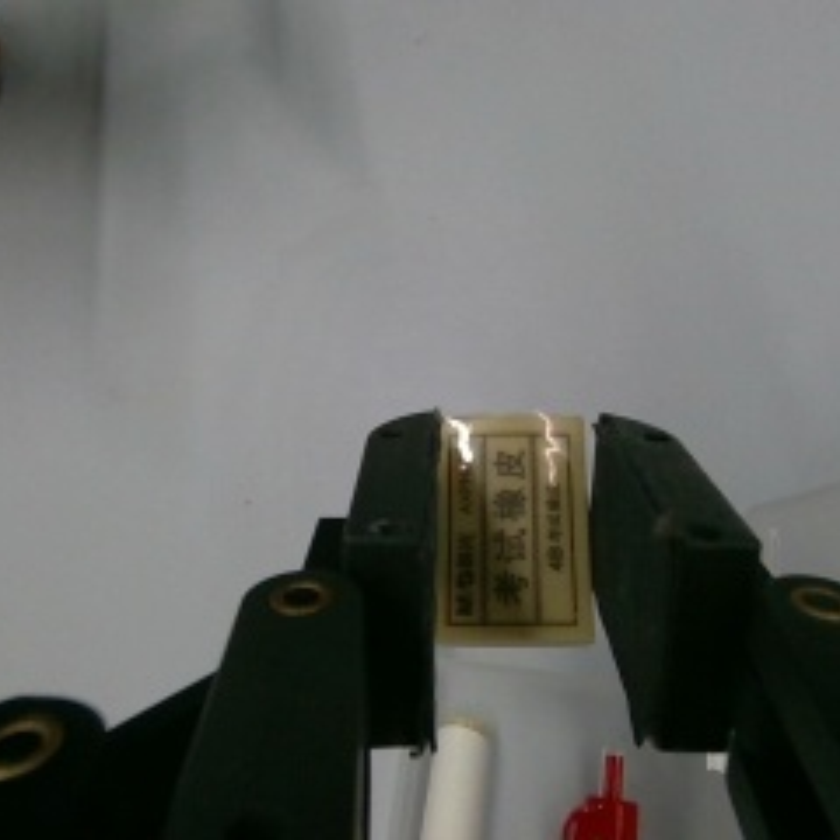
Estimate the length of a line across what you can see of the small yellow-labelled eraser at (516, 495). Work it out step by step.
True size ≈ 2.6 cm
Opposite edges: (516, 414), (516, 642)
Size in pixels = 642 − 414 = 228 px
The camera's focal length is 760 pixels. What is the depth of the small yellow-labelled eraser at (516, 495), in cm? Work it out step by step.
Distance from the camera = focal length × true size ÷ size in pixels = 760 × 2.6 ÷ 228 = 8.7 cm
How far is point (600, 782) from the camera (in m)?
0.177
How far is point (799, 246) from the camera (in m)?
0.232
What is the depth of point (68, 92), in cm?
27.5
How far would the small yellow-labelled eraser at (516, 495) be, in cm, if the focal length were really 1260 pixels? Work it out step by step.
Distance from the camera = focal length × true size ÷ size in pixels = 1260 × 2.6 ÷ 228 = 14.4 cm
